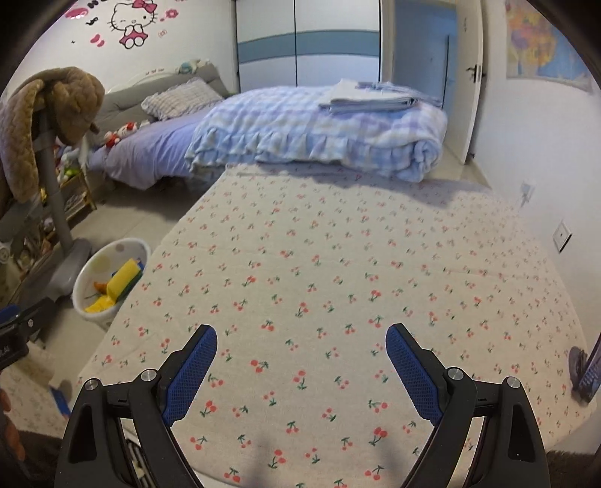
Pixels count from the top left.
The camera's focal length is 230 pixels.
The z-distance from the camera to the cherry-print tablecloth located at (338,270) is 29.1 cm.
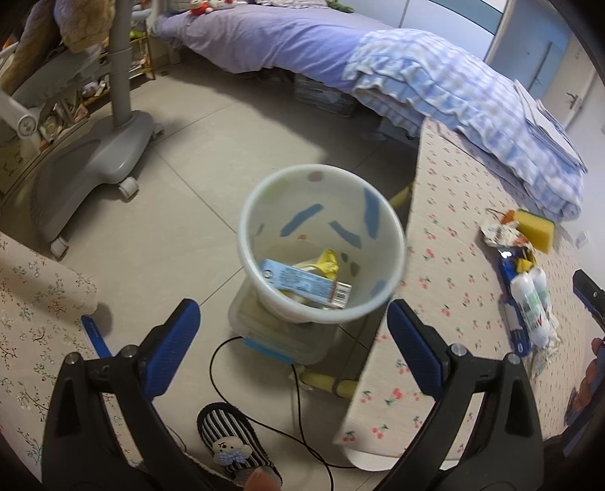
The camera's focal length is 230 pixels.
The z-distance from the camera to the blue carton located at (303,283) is 27.8 cm.
